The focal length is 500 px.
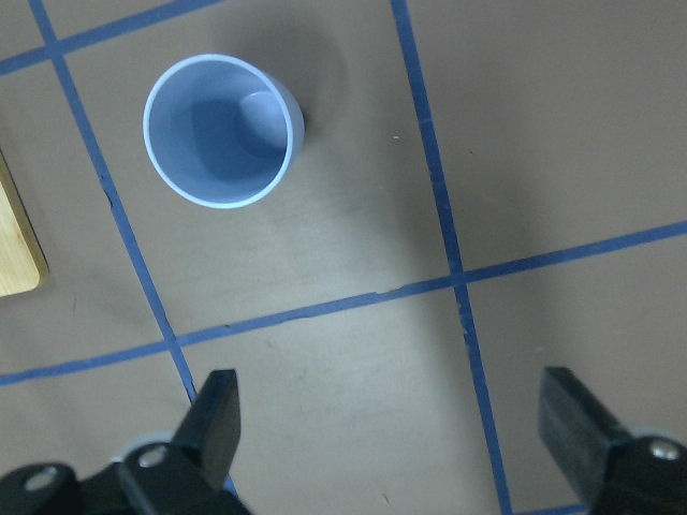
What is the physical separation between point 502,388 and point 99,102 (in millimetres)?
378

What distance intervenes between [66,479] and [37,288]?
376 mm

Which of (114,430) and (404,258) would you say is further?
(114,430)

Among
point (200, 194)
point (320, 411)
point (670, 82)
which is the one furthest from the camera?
point (320, 411)

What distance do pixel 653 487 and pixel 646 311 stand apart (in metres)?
0.338

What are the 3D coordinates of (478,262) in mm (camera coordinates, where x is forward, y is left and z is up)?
(377, -94, -5)

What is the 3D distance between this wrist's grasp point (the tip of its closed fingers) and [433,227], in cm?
22.6

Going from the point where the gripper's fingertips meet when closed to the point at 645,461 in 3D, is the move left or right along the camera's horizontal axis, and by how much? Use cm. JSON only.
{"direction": "right", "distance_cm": 4.4}

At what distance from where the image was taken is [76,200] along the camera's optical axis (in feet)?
1.261

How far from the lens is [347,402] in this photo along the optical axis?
1.382 feet

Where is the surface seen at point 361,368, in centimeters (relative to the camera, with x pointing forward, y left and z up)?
(41.1, -0.7, -9.2)

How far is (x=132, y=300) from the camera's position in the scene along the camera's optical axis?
1.334 ft

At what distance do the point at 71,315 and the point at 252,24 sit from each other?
0.902 ft

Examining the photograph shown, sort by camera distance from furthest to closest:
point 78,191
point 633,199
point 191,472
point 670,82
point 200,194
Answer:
point 78,191 → point 633,199 → point 670,82 → point 200,194 → point 191,472

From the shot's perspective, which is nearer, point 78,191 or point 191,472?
point 191,472

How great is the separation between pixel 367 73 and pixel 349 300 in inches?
6.62

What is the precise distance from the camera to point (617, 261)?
36.9 cm

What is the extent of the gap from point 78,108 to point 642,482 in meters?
0.399

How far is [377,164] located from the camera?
14.20 inches

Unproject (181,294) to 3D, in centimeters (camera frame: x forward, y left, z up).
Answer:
(40.2, 13.6, -3.1)

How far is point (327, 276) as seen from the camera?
38.8 cm

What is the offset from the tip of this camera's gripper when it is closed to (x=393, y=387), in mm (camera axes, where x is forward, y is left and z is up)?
(255, -23, -70)

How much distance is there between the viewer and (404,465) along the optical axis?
436 millimetres

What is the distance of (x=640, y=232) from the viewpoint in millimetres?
362

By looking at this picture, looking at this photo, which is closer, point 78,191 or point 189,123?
point 189,123

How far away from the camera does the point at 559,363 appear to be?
1.302ft

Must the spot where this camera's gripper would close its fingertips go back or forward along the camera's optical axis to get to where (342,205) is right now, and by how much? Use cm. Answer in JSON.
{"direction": "forward", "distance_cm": 21.2}
